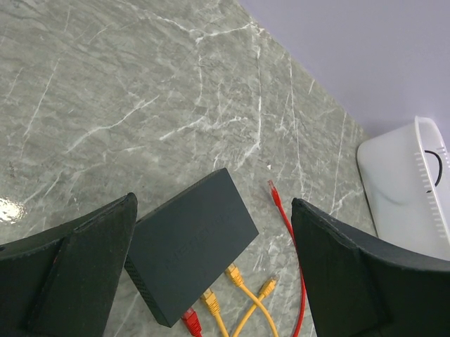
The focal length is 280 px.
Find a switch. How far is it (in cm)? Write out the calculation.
Pixel: (193, 243)
Edges: (164, 203), (214, 280)
Size in pixels = √((214 - 164)² + (280 - 203)²) = 92 px
Real size ≈ 10.1 cm
Distance = focal length × real size / size in pixels = 280 × 10.1 / 92 = 30.7 cm
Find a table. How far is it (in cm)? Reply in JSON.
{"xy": [105, 91], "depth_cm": 29.3}
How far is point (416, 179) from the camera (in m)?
0.571
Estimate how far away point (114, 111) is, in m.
0.294
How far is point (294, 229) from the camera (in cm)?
14.1
